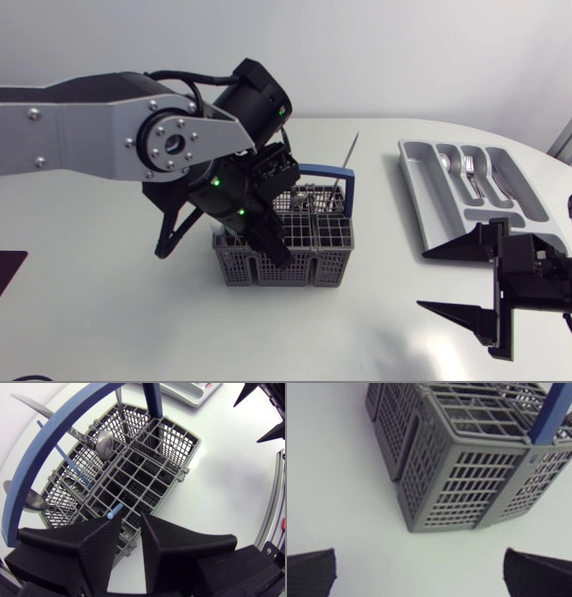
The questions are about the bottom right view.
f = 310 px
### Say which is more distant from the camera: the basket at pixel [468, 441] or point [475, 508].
point [475, 508]

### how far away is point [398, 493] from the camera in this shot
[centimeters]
29cm

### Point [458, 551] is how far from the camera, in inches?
11in

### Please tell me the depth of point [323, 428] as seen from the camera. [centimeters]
33cm

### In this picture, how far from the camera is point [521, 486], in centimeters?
26cm

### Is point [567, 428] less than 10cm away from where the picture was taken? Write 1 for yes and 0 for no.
0

